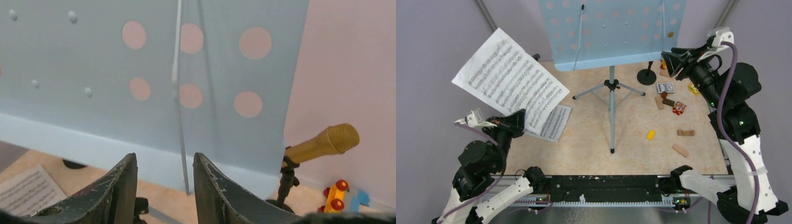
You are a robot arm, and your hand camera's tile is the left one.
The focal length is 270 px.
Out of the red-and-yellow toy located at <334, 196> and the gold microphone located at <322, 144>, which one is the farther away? the red-and-yellow toy
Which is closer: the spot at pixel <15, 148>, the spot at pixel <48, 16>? the spot at pixel <48, 16>
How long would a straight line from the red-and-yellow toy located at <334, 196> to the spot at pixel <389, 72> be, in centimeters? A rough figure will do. about 31 cm
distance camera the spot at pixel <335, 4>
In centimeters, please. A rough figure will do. about 52 cm
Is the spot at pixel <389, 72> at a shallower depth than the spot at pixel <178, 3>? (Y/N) N
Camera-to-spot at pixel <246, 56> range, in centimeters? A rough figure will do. about 18 cm
